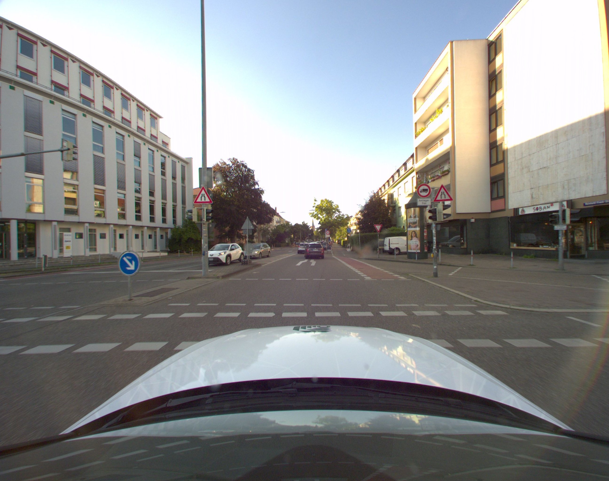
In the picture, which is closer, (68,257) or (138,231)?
(68,257)

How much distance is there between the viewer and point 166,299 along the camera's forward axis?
6126 mm

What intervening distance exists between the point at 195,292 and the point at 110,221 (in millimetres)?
27869

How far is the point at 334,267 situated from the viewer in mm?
13791

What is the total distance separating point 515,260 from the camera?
49.5 feet

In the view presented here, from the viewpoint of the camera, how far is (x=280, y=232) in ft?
226

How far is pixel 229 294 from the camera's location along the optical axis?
21.8ft

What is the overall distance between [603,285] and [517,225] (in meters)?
10.8

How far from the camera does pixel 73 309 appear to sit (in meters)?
5.45

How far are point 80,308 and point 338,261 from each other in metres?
14.8

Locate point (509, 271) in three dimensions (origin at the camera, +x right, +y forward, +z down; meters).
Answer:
(10.23, 11.58, 1.63)

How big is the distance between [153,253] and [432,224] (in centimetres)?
3640

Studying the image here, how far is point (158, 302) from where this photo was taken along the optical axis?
5876mm

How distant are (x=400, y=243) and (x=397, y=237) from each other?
0.70 m

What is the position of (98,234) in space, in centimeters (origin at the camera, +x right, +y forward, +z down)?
(-2447, 2648, -58)

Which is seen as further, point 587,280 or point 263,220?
point 263,220

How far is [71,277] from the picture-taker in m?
12.0

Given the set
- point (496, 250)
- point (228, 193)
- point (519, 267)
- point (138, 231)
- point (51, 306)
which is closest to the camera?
point (51, 306)

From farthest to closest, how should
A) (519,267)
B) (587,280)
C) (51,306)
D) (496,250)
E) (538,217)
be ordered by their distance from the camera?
1. (496,250)
2. (538,217)
3. (519,267)
4. (587,280)
5. (51,306)

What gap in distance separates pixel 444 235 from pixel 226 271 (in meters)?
23.6

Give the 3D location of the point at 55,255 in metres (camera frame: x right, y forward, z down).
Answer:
(-24.42, 21.98, 1.58)

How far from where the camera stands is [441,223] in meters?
21.7

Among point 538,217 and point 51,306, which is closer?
point 51,306
